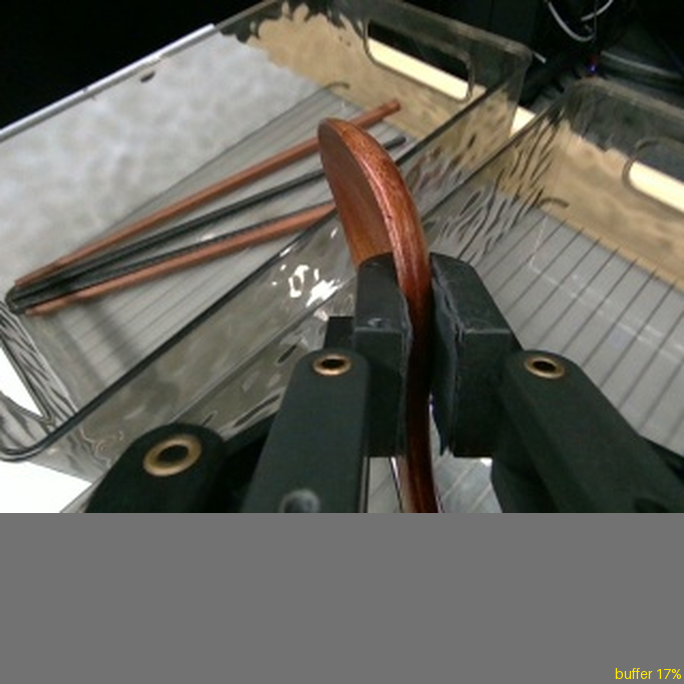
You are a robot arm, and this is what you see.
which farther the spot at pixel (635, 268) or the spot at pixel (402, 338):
The spot at pixel (635, 268).
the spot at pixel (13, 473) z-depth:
205 mm.
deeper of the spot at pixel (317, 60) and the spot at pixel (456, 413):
The spot at pixel (317, 60).
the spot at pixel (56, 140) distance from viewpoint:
240 mm.
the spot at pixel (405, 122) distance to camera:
308 mm.
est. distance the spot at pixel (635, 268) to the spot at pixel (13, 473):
303 mm.
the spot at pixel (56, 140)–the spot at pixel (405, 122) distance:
200 mm.
